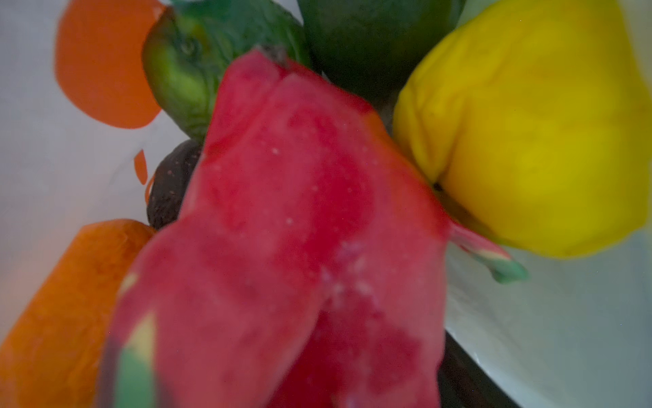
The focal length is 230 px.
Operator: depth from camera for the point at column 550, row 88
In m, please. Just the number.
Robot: 0.05
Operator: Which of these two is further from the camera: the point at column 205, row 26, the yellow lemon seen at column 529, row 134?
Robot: point at column 205, row 26
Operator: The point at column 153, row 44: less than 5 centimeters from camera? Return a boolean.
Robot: False
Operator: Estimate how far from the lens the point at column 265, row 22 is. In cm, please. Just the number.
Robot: 8
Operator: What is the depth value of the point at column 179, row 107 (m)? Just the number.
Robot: 0.08
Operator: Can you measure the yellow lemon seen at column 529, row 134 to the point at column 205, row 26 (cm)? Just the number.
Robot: 10
